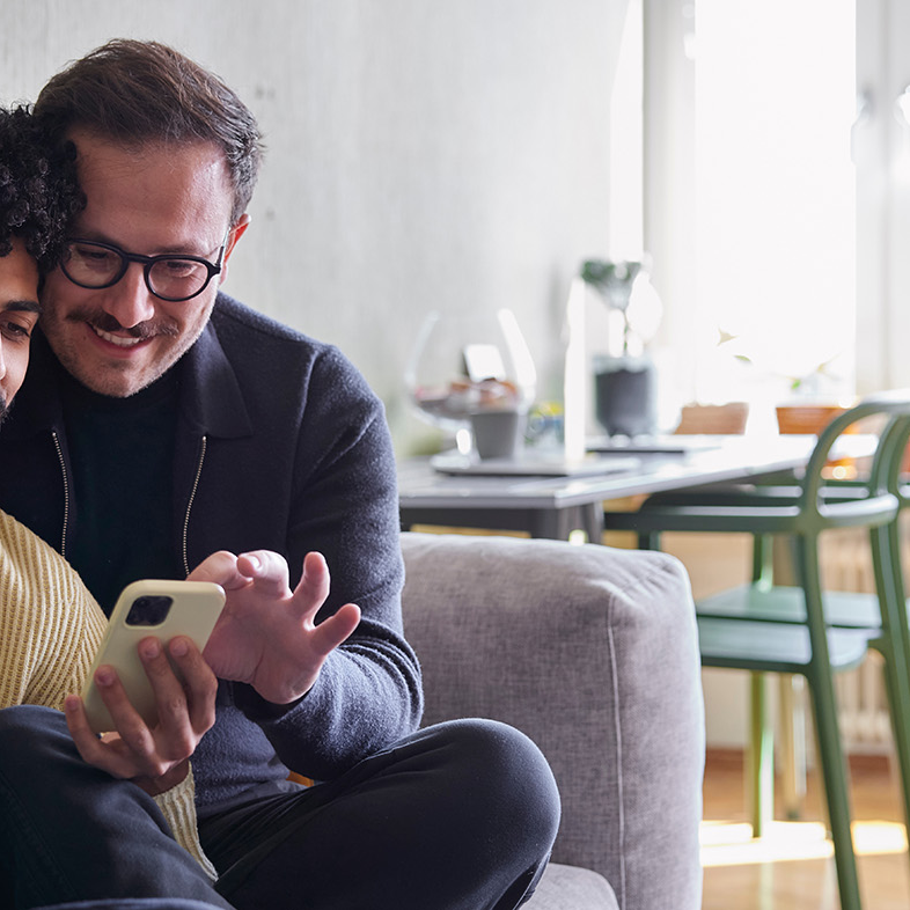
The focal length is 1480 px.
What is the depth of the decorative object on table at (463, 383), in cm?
273.8
